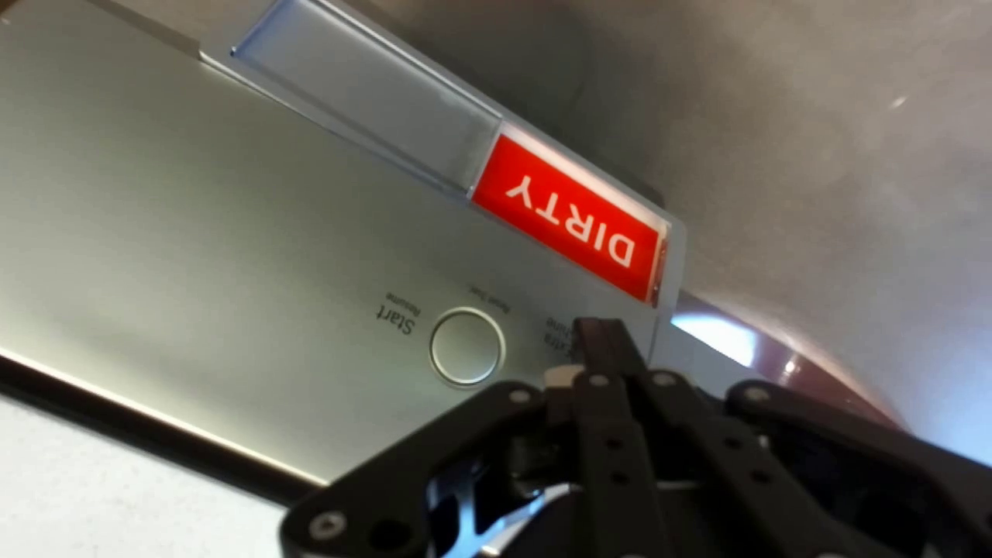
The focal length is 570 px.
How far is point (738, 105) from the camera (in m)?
0.808
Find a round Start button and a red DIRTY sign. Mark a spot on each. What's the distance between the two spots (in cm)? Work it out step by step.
Round Start button: pixel (466, 346), depth ≈ 16.4 cm
Red DIRTY sign: pixel (570, 217), depth ≈ 20.9 cm
Gap across the image ≈ 5.6 cm
Depth gap = 20.9 − 16.4 = 4.5 cm
Total distance = √(gap across the image² + depth gap²) = √(5.6² + 4.5²) = 7.2 cm
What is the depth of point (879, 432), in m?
0.108
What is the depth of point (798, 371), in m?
0.241
